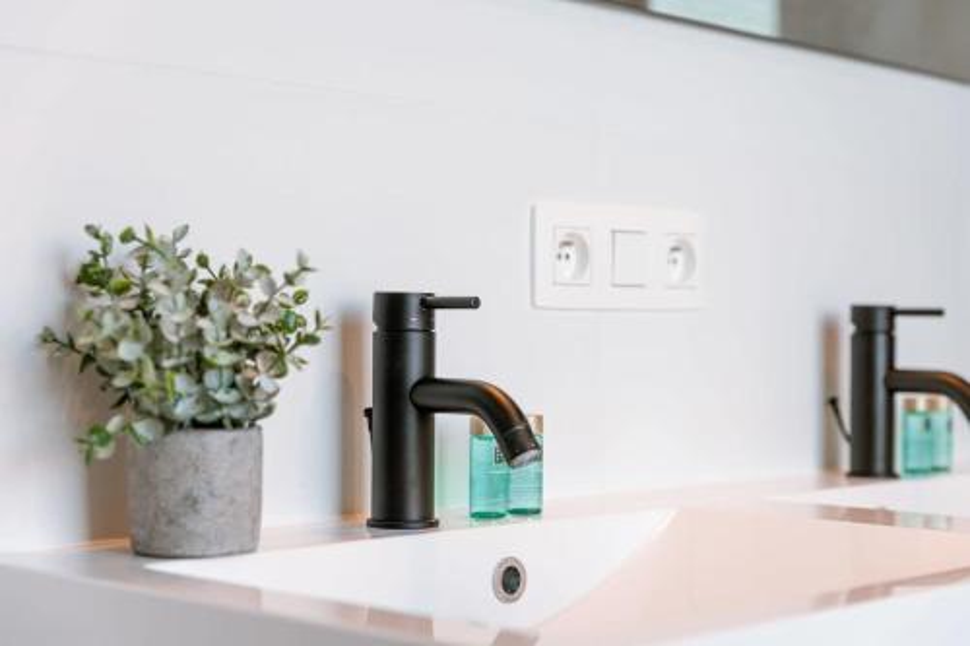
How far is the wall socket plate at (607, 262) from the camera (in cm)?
143.4
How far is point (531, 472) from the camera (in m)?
1.250
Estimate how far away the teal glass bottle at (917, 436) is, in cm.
160.9
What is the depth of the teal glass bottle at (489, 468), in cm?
122.7
